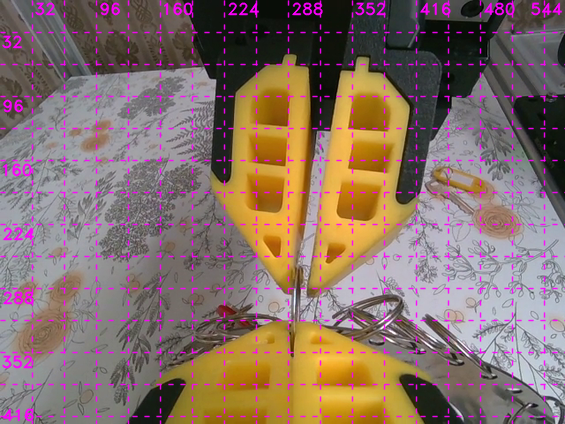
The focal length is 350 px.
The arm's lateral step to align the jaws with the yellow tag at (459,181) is 170mm right.
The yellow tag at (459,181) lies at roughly 339mm from the camera.
